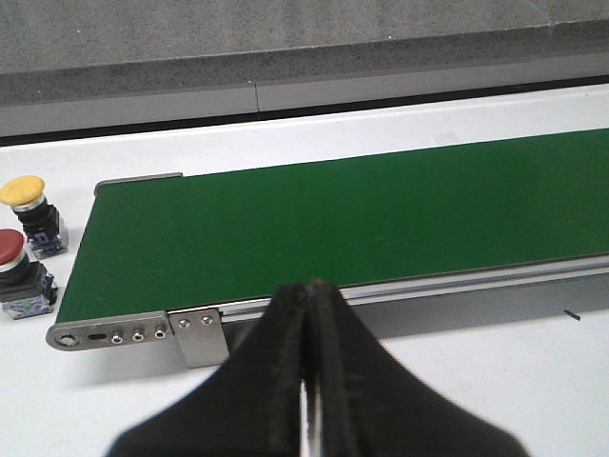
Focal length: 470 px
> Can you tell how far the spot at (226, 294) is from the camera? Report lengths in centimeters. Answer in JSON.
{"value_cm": 32.6}
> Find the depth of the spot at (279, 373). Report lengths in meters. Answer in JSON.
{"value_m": 0.075}
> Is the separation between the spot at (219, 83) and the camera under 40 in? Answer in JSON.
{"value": true}
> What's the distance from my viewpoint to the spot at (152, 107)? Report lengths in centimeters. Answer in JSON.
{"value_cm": 59.7}
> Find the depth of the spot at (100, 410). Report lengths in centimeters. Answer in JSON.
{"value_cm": 34.0}
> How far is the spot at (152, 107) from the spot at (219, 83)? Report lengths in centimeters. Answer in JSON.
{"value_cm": 9.3}
